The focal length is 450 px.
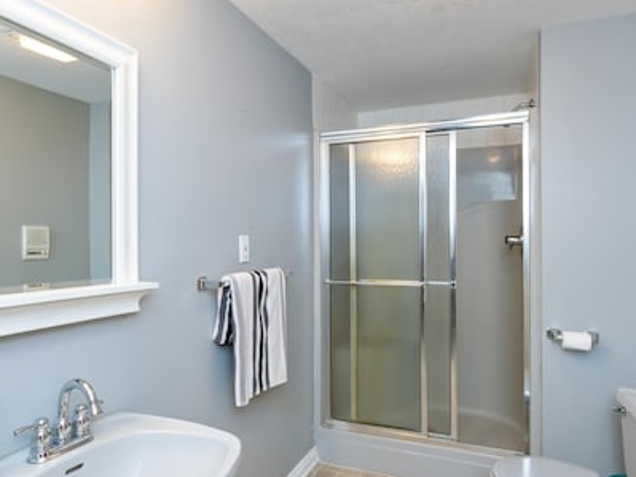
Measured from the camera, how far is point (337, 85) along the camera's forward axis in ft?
9.28

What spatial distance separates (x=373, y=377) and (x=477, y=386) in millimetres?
637

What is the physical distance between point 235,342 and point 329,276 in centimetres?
109

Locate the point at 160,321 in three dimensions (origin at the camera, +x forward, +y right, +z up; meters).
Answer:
(1.46, -0.52, -0.27)

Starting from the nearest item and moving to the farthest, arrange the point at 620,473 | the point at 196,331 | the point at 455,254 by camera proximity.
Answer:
the point at 196,331
the point at 620,473
the point at 455,254

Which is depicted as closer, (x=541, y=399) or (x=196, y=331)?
(x=196, y=331)

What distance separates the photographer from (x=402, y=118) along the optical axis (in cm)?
333

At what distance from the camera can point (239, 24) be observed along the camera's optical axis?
75.7 inches

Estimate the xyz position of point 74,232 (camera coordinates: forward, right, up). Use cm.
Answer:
(120, -66, 2)

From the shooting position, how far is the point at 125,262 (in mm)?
1313

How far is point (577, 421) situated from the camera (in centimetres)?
202

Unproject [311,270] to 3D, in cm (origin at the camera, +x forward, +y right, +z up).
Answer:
(262, -4, -19)

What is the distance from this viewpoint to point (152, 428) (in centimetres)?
123

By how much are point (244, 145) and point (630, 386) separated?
1.96 m

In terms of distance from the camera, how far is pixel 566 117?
2.07 metres

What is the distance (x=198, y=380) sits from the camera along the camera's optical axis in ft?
5.36

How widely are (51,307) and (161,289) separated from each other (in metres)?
0.41

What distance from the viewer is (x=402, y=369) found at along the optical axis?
8.89 feet

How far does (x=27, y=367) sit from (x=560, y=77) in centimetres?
231

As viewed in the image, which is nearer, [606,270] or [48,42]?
[48,42]

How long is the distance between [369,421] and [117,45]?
2.35 meters

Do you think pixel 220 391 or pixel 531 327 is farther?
pixel 531 327

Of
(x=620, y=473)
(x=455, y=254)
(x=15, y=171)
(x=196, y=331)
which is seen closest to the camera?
(x=15, y=171)
